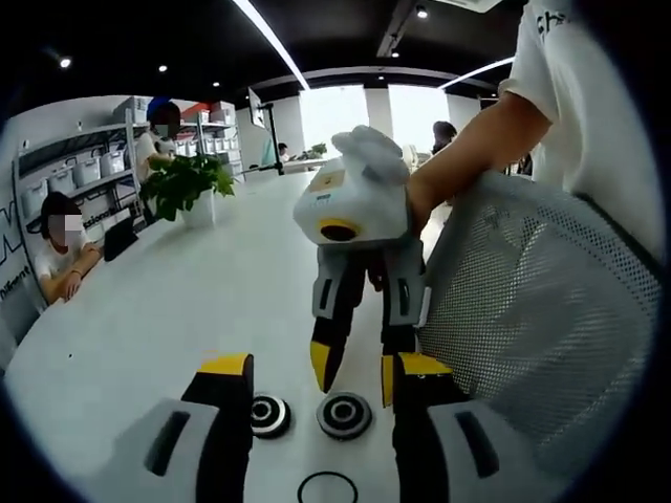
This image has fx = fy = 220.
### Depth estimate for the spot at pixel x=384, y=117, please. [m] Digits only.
4.85

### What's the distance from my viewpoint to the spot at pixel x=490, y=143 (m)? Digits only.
0.17

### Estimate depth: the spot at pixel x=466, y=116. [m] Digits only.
4.49

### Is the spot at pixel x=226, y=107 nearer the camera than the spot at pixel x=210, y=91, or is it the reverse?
spot at pixel x=210, y=91

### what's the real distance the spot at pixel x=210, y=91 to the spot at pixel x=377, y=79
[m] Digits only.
4.04

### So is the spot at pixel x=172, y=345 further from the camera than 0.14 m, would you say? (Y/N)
Y

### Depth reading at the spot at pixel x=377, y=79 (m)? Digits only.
4.25

